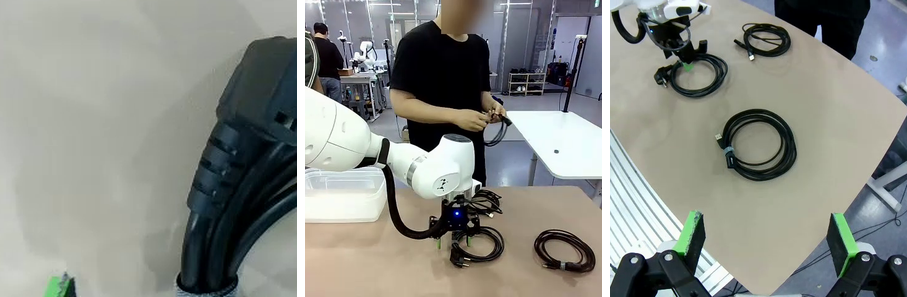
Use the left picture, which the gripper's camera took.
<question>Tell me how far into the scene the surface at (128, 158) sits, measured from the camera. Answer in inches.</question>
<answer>5in.</answer>
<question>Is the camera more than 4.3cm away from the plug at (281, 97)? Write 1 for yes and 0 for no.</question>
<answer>1</answer>
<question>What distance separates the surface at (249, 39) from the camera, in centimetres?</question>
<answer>12cm.</answer>
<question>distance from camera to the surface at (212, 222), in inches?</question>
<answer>5in.</answer>
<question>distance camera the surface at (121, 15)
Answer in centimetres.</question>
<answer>12cm.</answer>
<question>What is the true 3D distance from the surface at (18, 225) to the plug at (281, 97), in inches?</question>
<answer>4in.</answer>
